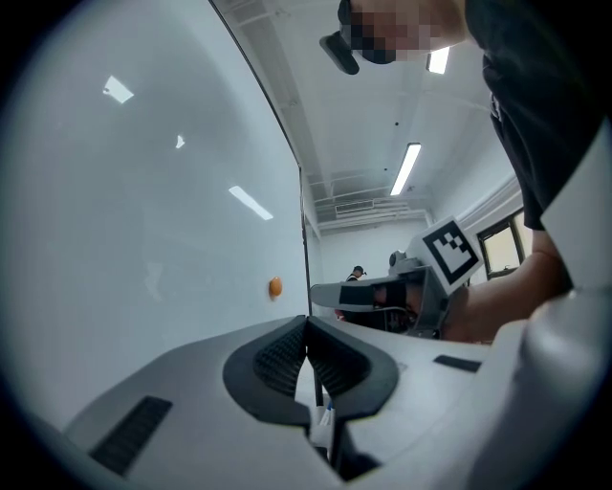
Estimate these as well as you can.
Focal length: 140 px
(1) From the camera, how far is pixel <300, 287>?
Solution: Depth: 35.6 cm.
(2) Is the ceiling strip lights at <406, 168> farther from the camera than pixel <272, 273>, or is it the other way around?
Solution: Looks like the ceiling strip lights at <406, 168>.
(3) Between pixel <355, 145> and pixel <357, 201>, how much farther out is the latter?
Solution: Pixel <357, 201> is farther by 108.6 cm.
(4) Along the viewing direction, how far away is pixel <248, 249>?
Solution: About 17.5 cm.
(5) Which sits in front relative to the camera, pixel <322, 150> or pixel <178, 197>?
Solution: Pixel <178, 197>.
